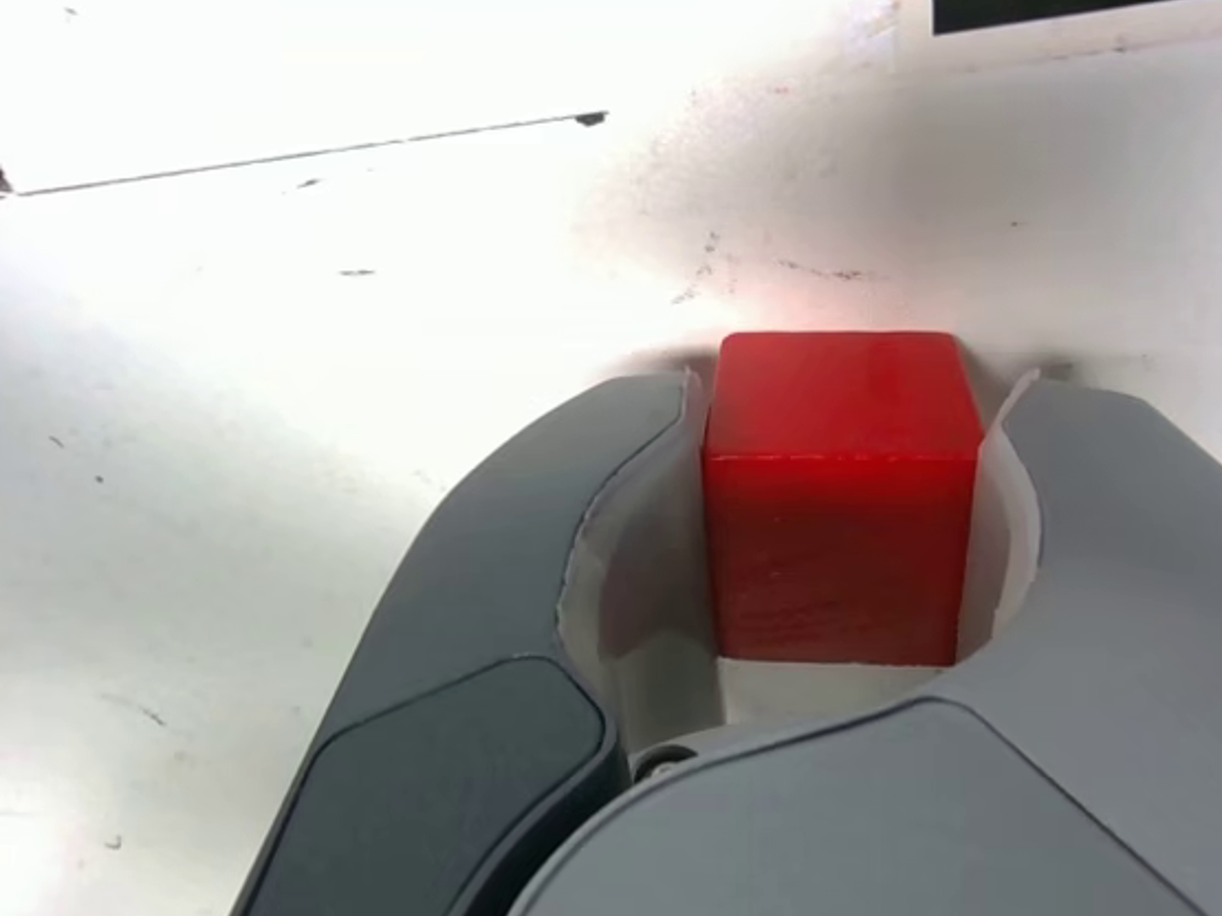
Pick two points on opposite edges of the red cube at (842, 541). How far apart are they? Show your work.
Actual size ~ 5.4 cm
Endpoints: (842, 333), (842, 661)
Size in the image = 661 - 333 = 328 px
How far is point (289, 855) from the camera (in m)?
0.063
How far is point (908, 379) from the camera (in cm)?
13.1
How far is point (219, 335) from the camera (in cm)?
16.4
